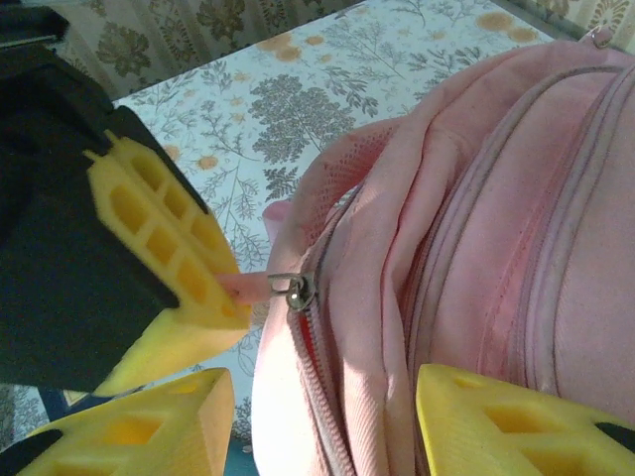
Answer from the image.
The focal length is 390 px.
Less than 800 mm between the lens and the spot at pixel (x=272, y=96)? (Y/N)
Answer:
Y
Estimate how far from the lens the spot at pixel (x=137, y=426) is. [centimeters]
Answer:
7.2
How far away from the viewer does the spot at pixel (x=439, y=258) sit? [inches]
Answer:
4.9
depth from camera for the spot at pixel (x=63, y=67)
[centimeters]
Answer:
9.4
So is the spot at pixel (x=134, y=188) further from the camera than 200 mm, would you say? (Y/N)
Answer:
N
